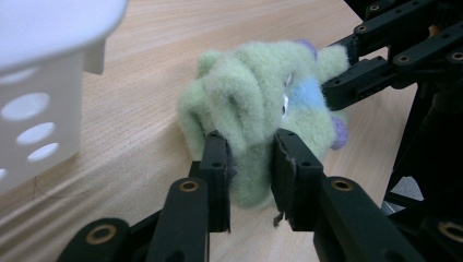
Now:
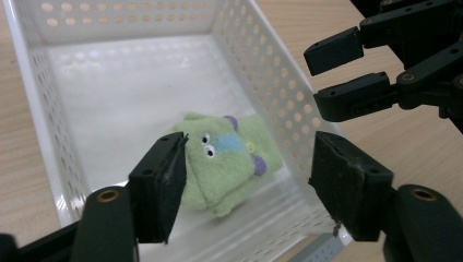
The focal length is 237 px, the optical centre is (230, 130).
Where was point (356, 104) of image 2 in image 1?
moved
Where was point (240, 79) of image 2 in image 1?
out of view
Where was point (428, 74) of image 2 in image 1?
moved
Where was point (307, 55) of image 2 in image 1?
moved
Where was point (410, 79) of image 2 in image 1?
moved
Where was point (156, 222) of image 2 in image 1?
on the gripper
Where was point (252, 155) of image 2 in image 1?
moved
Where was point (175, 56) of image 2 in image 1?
out of view
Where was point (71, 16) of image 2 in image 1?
out of view
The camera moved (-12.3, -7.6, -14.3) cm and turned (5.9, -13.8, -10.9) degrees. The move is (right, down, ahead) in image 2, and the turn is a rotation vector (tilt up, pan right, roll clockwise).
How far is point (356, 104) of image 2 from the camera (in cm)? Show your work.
In image 1: it moved, so can't triangulate
Depth ~ 12.6 cm
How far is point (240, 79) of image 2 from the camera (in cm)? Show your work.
In image 1: out of view, so can't triangulate
Depth ~ 29.1 cm
